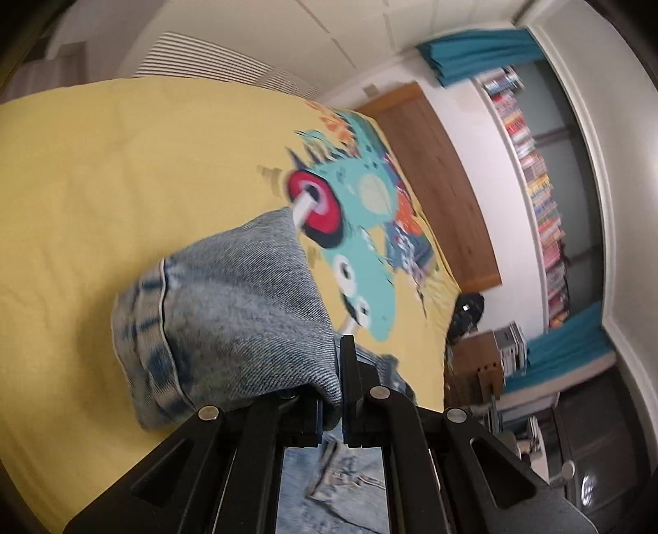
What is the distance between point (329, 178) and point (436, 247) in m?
1.052

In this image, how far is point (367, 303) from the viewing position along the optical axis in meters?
0.609

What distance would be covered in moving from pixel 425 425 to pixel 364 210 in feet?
2.695

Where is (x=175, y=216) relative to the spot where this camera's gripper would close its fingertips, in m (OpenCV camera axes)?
(-0.185, -0.107, 0.128)

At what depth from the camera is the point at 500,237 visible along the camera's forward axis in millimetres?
1542

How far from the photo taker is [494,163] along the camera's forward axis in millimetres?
1333

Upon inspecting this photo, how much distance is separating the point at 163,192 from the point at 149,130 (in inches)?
4.28

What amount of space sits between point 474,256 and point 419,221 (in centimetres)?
58.1

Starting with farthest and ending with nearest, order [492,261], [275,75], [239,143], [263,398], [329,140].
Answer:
1. [492,261]
2. [275,75]
3. [329,140]
4. [239,143]
5. [263,398]

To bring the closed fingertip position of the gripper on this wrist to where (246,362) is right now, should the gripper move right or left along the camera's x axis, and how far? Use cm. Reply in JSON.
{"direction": "left", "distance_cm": 2.9}

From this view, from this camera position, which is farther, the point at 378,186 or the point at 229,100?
the point at 378,186

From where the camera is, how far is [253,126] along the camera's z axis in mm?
461

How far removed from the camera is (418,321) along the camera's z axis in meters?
0.985

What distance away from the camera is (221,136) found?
1.199ft

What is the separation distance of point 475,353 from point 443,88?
2.023 metres

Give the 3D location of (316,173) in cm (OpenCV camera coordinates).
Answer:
(-3.6, -26.7, 61.4)

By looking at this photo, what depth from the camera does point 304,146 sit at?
2.041 feet

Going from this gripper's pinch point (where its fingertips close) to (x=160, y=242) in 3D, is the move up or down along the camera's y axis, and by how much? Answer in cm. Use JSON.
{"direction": "up", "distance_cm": 7.3}

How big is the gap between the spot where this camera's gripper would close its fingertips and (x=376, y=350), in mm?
476

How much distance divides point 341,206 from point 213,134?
0.397 m

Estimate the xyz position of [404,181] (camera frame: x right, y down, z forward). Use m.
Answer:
(0.429, -0.554, 1.359)

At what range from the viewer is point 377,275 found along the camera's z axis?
732 mm

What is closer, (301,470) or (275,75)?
(301,470)

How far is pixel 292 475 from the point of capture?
246 mm

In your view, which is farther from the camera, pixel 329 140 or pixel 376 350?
pixel 329 140

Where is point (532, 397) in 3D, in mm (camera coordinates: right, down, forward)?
(1836, 1090, 1556)

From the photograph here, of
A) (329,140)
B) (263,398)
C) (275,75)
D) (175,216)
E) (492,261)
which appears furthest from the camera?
(492,261)
